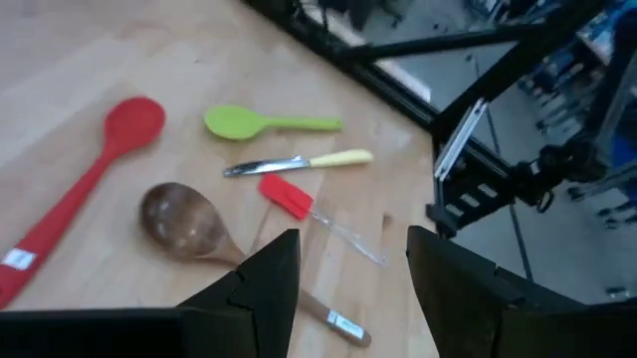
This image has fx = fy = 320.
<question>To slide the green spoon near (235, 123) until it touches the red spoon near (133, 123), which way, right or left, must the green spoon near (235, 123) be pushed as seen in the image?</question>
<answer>left</answer>
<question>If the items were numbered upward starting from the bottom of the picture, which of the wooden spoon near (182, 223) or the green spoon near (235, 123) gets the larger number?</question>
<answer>the green spoon</answer>
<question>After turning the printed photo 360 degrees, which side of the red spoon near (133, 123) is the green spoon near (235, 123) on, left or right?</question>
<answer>right</answer>
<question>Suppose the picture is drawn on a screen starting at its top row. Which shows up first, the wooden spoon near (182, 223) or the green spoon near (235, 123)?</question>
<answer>the green spoon</answer>
